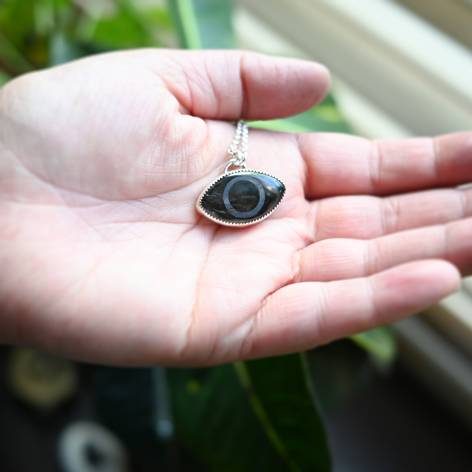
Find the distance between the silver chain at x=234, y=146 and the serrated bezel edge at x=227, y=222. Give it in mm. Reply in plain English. A straight line from the silver chain at x=234, y=146 to the serrated bezel edge at x=227, y=222 would be 27 millimeters long.
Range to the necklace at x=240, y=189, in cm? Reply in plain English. Measured from the camera, the necklace at x=240, y=189 is 21.3 centimeters away.
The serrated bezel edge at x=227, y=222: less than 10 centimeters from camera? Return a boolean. False
